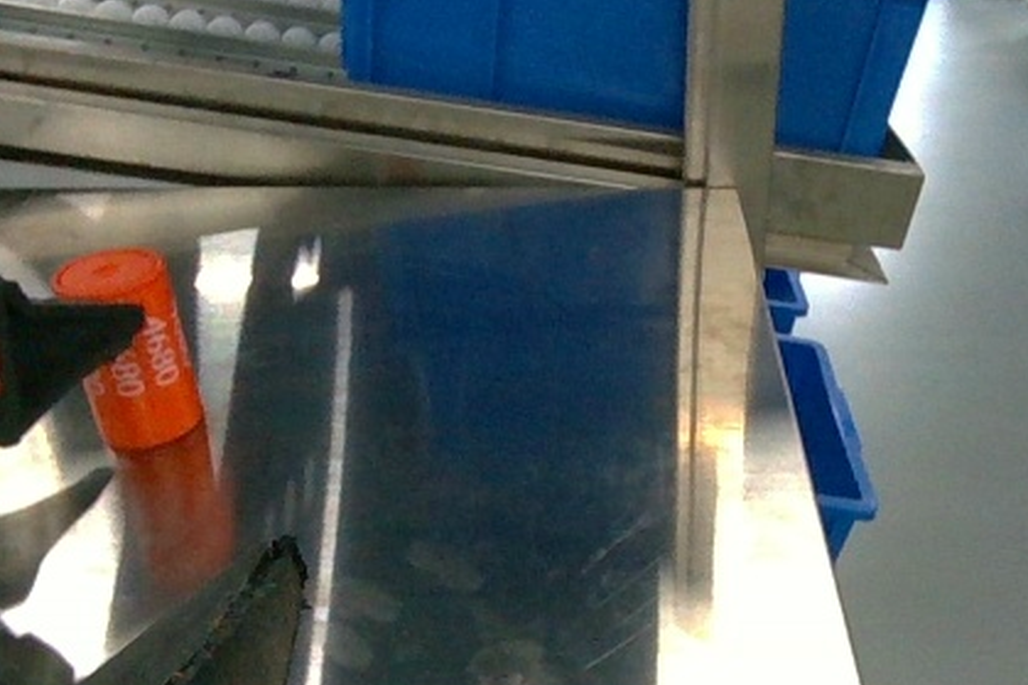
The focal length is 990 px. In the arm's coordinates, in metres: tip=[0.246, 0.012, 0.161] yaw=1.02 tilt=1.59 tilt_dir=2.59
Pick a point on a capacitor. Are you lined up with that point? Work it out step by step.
Capacitor: pixel (148, 379)
Where the gripper would land, going straight down: below the picture
Offset right in the picture ~ -0.220 m
Offset up in the picture ~ 0.301 m
Picture right, in the arm's axes = (cos(yaw), sin(yaw)) = (cos(1.02), sin(1.02)) = (0.523, 0.852)
Picture up, in the arm's axes = (-sin(yaw), cos(yaw)) = (-0.852, 0.523)
Move = offset right * picture right + offset up * picture up = -0.220 * (0.523, 0.852) + 0.301 * (-0.852, 0.523) = (-0.372, -0.030) m
New position = tip + move = (0.246, 0.012) + (-0.372, -0.030) = (-0.126, -0.018) m
Distance to move = sqrt((-0.372)**2 + (-0.030)**2) = 0.373 m
Lined up (within 0.02 m)? 0.373 >= 0.02, so no
